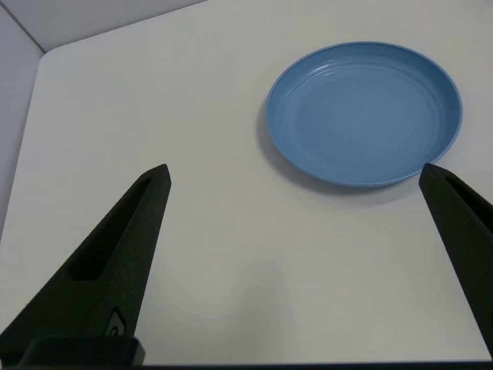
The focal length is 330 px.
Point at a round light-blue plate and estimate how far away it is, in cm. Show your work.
Location: (364, 111)
Endpoints: (266, 114), (461, 114)
Size in the image = 461 − 266 = 195 px
Real size ≈ 19.4 cm
Depth = focal length × real size ÷ size in the image = 330 × 19.4 ÷ 195 = 32.8 cm
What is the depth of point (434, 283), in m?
0.27
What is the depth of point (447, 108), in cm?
33.5
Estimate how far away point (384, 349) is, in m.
0.25
